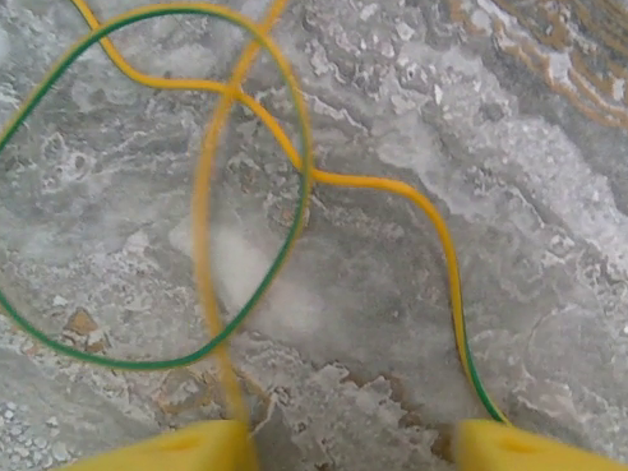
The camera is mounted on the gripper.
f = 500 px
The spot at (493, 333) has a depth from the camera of 3.7 inches.
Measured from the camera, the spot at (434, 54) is 3.9 inches away.
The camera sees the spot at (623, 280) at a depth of 3.6 inches.
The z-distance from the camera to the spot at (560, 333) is 3.6 inches.
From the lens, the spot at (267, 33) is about 4.0 inches away.
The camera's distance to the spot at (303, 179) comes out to 3.9 inches.
